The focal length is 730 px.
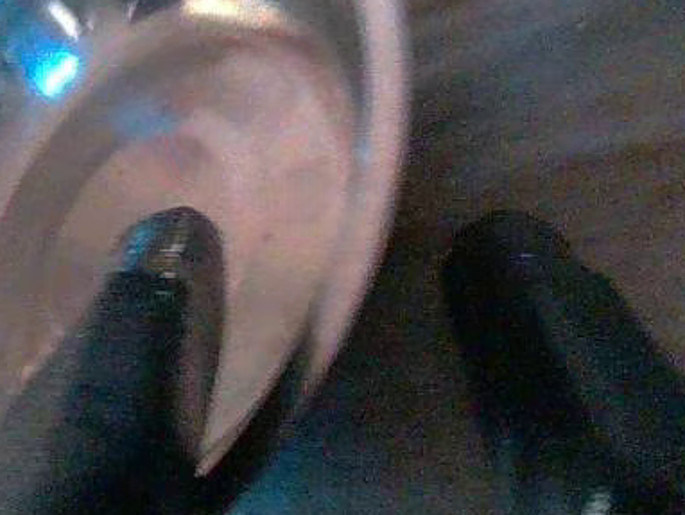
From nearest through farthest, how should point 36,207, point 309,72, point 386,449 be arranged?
point 386,449, point 309,72, point 36,207

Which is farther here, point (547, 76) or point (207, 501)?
point (547, 76)

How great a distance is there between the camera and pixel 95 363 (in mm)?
65

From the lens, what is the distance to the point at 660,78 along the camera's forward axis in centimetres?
10.4

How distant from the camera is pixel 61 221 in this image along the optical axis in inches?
6.98

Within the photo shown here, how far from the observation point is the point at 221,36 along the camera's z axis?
0.529 ft

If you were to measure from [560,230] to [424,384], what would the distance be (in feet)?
0.09

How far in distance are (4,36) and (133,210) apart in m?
0.06

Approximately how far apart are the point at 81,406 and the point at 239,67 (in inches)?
4.38

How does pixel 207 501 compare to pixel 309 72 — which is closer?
pixel 207 501

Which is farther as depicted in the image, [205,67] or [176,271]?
[205,67]

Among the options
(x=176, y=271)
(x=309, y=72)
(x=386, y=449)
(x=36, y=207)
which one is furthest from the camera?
(x=36, y=207)

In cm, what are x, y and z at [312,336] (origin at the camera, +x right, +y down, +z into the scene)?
(-0.4, 0.9, 8.3)

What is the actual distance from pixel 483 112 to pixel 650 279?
0.04 meters

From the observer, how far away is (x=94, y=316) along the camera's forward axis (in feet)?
0.24

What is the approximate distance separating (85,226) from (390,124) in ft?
0.35

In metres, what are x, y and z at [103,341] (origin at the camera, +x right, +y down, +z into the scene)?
(-0.023, 0.008, 0.068)

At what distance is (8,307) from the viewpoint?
17.3 cm

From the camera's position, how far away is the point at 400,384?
0.335ft

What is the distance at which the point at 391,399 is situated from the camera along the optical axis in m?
0.10

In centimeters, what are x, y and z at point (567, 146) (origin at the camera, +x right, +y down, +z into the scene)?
(3.2, -1.6, 10.7)

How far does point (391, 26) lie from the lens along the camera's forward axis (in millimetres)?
103

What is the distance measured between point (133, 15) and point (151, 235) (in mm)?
104
